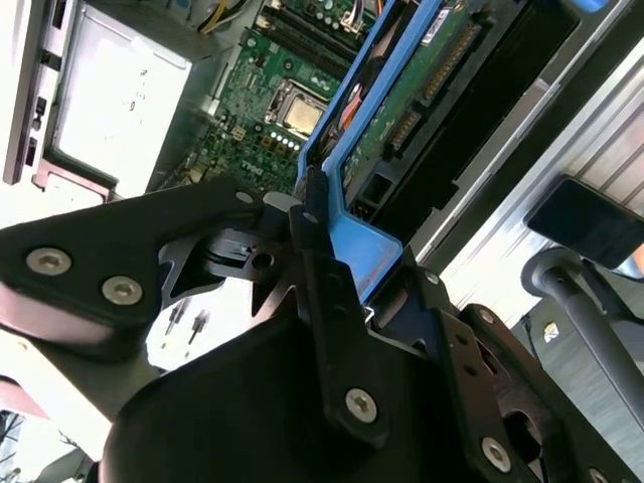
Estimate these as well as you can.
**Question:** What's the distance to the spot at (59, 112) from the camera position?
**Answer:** 11.8 inches

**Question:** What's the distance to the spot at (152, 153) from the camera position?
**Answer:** 12.5 inches

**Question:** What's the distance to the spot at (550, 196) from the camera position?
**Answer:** 19.1 inches

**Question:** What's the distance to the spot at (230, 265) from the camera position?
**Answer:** 4.2 inches

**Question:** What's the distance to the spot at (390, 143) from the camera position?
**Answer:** 5.0 inches

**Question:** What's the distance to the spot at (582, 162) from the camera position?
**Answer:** 18.8 inches

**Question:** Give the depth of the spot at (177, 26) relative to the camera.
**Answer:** 14.2 inches

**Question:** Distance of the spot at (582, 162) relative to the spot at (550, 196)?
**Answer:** 2.1 inches

